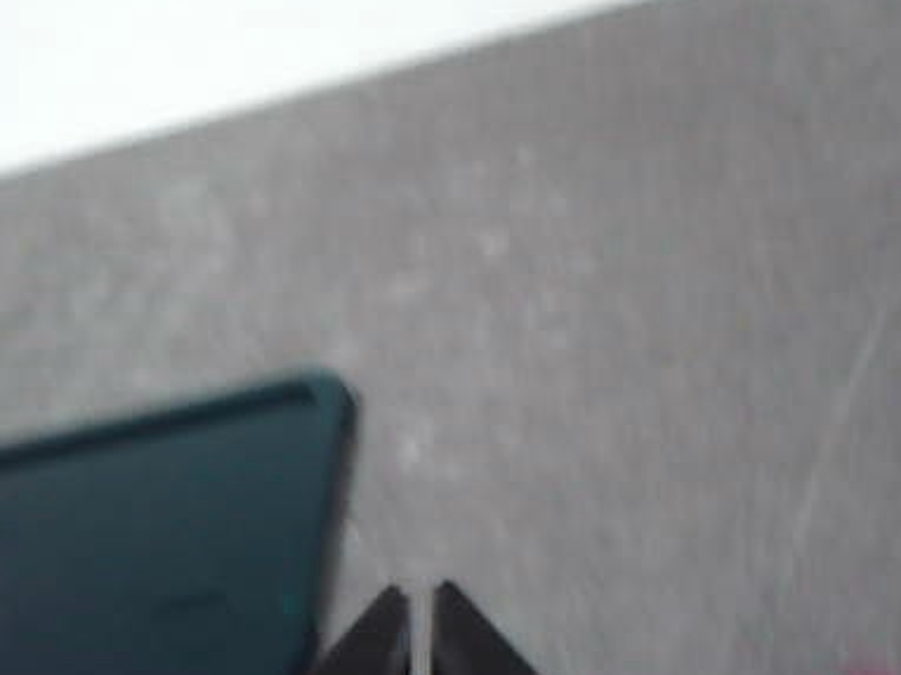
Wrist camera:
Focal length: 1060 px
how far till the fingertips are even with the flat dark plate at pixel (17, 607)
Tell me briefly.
19.8 cm along the approach axis.
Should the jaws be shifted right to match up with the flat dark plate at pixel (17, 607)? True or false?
False.
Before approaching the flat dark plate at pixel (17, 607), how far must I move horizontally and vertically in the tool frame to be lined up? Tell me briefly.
You'd move 13.3 cm left and 13.1 cm down.
